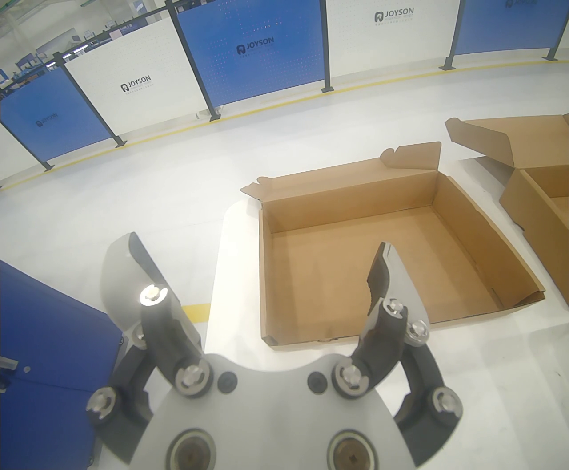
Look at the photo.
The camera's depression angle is 50 degrees.
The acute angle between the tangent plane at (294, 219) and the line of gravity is 19 degrees.
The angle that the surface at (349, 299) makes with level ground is 0 degrees.
